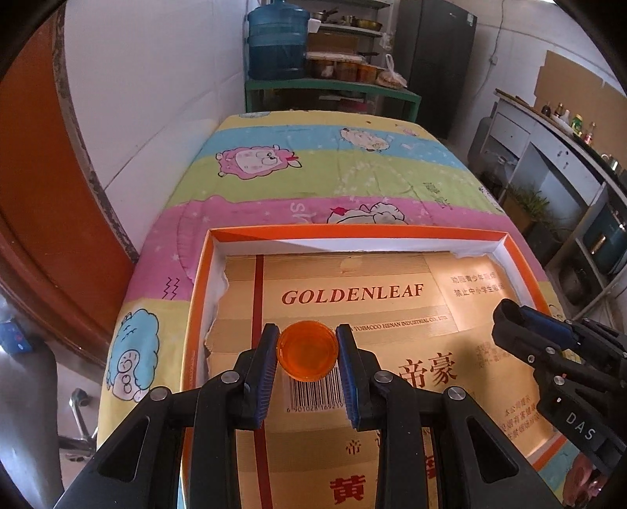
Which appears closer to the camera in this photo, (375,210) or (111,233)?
(111,233)

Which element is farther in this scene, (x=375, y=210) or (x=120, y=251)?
(x=375, y=210)

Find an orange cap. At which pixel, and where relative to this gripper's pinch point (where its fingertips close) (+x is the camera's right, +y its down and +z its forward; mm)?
(308,355), offset (0, 6, -21)

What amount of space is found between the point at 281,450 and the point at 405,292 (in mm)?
146

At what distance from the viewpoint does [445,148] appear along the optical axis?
0.425 metres

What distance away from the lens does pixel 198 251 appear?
201 mm

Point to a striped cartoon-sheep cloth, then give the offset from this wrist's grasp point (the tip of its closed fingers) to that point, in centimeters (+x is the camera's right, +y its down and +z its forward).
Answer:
[333, 176], offset (3.1, -14.9, 15.7)

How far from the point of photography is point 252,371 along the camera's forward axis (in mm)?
76

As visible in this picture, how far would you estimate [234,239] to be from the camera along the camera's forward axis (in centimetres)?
18.0

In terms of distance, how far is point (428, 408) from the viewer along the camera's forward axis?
6.0 cm

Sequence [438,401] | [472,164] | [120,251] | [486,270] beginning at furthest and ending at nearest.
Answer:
[472,164], [486,270], [120,251], [438,401]

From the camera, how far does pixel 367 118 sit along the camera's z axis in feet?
1.588

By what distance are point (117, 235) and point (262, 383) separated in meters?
0.195

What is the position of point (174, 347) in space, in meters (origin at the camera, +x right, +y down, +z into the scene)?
(-0.095, 0.056, 0.146)

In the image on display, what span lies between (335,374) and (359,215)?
0.159 metres

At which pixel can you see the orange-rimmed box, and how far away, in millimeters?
(198,290), 143 millimeters

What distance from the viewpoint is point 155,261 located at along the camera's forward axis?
0.192 metres

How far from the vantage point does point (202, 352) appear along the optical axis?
0.134 meters

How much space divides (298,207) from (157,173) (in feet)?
0.585

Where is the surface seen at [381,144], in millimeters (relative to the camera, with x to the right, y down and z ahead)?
(127, -220, 376)
